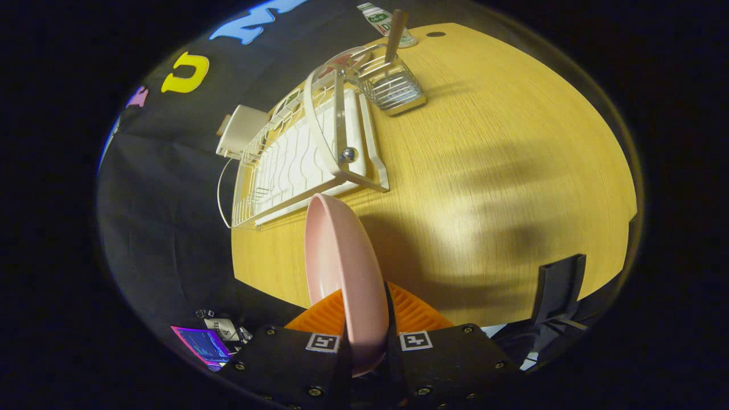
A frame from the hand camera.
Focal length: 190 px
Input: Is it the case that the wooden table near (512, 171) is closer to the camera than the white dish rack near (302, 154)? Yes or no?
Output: yes
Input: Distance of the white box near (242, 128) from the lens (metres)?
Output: 0.472 metres, roughly.
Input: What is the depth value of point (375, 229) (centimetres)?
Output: 22.6 centimetres from the camera.
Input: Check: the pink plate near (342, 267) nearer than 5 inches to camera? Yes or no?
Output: yes
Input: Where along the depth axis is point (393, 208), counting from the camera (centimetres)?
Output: Somewhere near 21.6 centimetres.
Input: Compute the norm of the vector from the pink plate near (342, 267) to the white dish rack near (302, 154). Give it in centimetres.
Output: They're about 35.0 centimetres apart.
